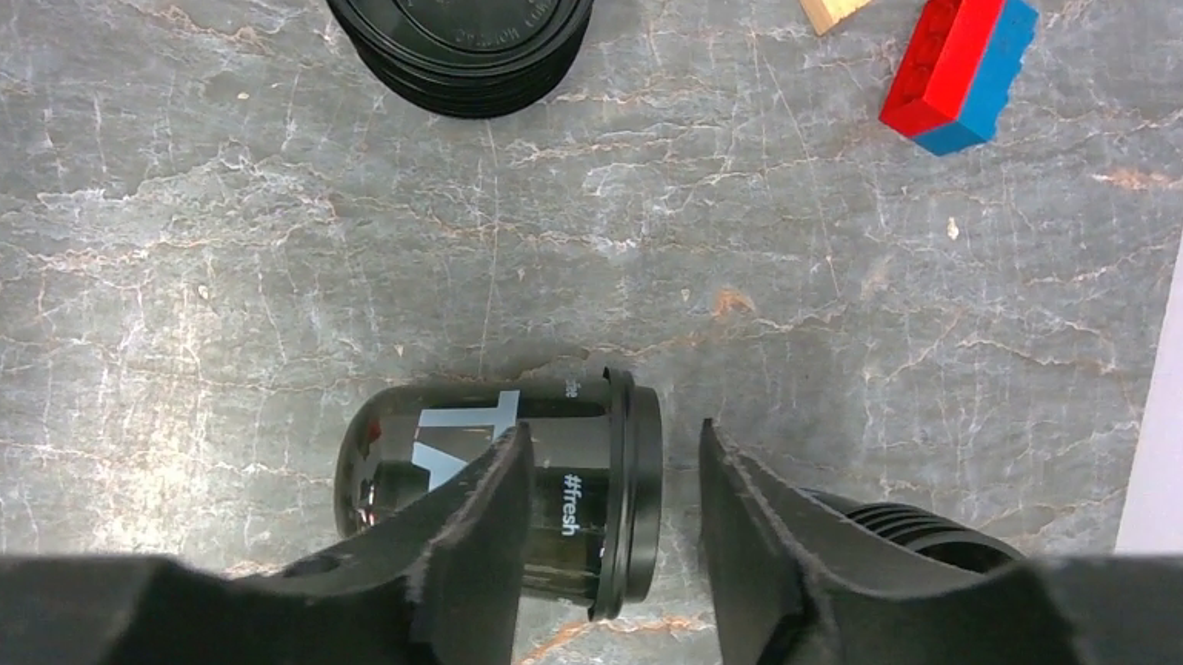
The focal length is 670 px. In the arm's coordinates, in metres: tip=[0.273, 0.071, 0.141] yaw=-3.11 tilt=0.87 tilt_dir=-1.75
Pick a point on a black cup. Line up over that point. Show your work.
Black cup: pixel (423, 428)
Spot straight below the gripper: (573, 413)
Gap right in the image ~ -0.044 m
Gap up in the image ~ -0.007 m
Image right, in the arm's axes = (cos(yaw), sin(yaw)) = (cos(-3.11), sin(-3.11)) = (-1.000, -0.032)
Image up, in the arm's axes = (-sin(yaw), cos(yaw)) = (0.032, -1.000)
Move = gap right * image right + gap up * image up = -0.044 * (-1.000, -0.032) + (-0.007) * (0.032, -1.000) = (0.044, 0.008) m
Goal = tip + move = (0.273, 0.071) + (0.044, 0.008) = (0.317, 0.079) m
Length of the move = sqrt(0.044**2 + 0.008**2) = 0.045 m
Lined up to begin with (within 0.02 m)? 0.045 >= 0.02, so no
